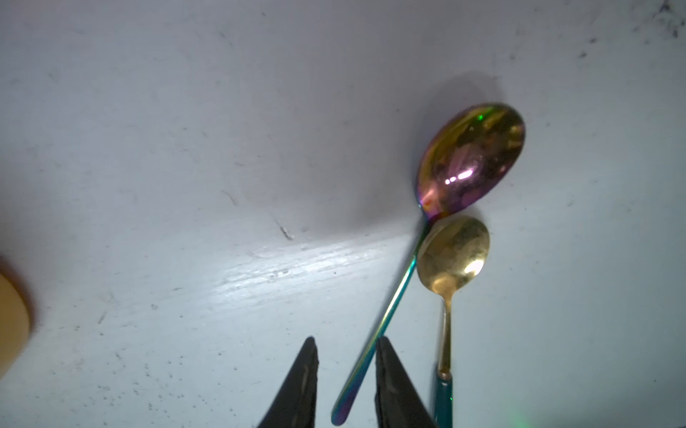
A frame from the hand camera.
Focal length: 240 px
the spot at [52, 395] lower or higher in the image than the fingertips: Lower.
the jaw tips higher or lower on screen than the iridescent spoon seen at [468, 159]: Lower.
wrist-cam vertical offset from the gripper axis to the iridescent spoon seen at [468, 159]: 62 mm up.
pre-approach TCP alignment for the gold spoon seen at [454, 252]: 55 mm right and 18 mm up.
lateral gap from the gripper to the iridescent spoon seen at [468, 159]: 52 mm right.
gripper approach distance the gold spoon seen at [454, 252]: 36 mm.
